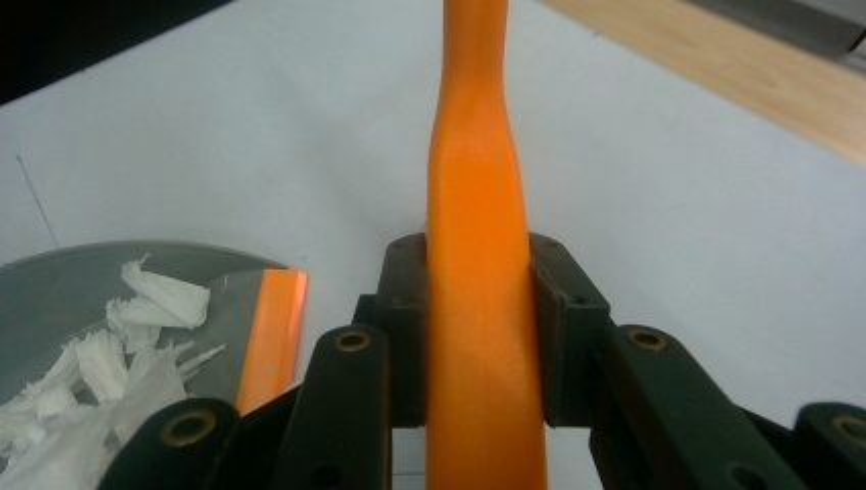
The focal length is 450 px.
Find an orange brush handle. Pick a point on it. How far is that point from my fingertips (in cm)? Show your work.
Where the fingertips would meet: at (467, 270), depth ≈ 11.2 cm
Orange brush handle: at (485, 431), depth ≈ 7.7 cm
Forward = object depth - fingertip depth = 7.7 - 11.2 = -3.5 cm
Right of the fingertips ≈ 0.0 cm
Down from the fingertips ≈ 2.6 cm
Straight-line distance = √(forward² + right² + down²) = √((-3.5)² + 0.0² + 2.6²) = 4.4 cm
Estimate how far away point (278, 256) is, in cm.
19.1
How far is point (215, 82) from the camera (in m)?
0.253
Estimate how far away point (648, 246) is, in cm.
18.6
